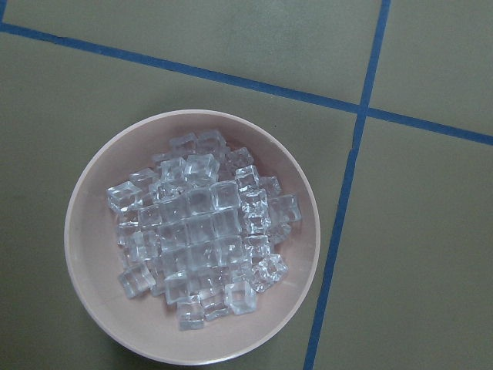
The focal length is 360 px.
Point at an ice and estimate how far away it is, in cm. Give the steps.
Position in the image: (240, 294)
Edge pixels: (240, 281), (240, 314)
Size in the image = 314 - 281 = 33 px
Physical size ~ 3.0 cm
Depth = focal length * physical size / size in the image = 360 * 3.0 / 33 = 32.7 cm
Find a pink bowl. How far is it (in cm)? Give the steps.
Position in the image: (139, 323)
Edge pixels: (65, 237), (319, 237)
Size in the image = 319 - 65 = 254 px
Physical size ~ 20.1 cm
Depth = focal length * physical size / size in the image = 360 * 20.1 / 254 = 28.5 cm
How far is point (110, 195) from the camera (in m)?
0.322
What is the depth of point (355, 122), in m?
0.388
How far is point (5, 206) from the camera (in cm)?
37.2
